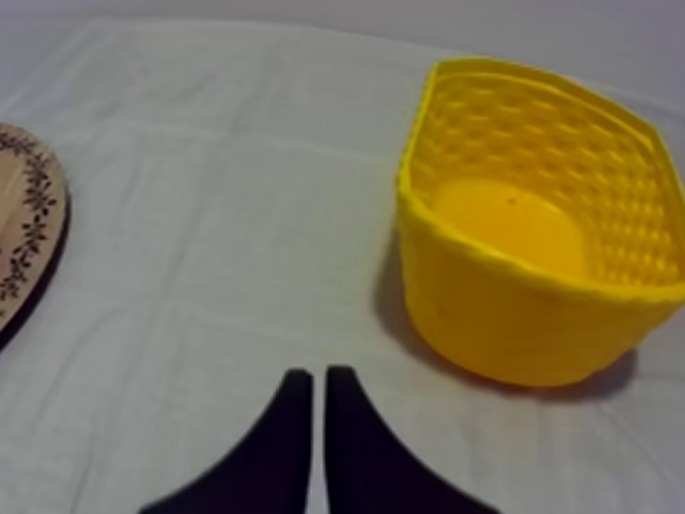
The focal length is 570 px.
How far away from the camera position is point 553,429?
29.7 cm

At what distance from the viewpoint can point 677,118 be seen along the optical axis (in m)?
0.608

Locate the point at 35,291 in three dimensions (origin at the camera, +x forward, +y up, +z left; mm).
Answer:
(309, -21, 188)

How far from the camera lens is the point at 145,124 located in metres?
0.441

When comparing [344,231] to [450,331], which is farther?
[344,231]

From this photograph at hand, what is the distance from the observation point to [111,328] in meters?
0.301

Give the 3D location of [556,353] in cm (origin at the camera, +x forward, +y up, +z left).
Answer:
(27.3, -5.0, -11.0)

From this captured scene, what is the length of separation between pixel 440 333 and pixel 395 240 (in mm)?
102

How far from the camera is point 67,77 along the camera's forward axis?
0.481 meters

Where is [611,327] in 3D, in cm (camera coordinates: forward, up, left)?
(25.2, -3.4, -13.1)

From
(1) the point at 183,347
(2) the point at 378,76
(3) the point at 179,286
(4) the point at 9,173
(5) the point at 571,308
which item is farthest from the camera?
(2) the point at 378,76

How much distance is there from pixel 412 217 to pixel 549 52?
45.4 cm

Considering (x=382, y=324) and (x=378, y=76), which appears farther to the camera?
(x=378, y=76)

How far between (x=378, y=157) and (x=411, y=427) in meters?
0.234

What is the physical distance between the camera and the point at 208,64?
52.0 cm

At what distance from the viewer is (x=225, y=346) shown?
12.06 inches

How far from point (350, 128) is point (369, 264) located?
158mm

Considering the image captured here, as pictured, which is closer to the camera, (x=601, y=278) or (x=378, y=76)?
(x=601, y=278)

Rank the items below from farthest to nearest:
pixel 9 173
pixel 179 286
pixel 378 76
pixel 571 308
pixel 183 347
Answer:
pixel 378 76 > pixel 9 173 > pixel 179 286 > pixel 183 347 > pixel 571 308

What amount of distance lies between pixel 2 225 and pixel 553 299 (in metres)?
0.343

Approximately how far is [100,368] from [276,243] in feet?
0.460

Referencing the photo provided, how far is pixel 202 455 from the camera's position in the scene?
260 mm

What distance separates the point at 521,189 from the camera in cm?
43.9
